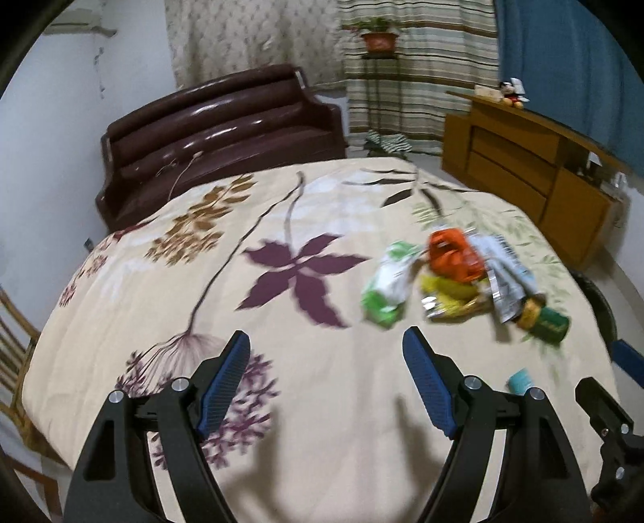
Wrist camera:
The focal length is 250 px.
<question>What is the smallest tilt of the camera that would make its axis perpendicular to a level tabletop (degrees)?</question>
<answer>About 48 deg.</answer>
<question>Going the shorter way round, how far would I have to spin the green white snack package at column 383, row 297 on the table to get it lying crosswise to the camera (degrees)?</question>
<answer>About 58 deg.</answer>
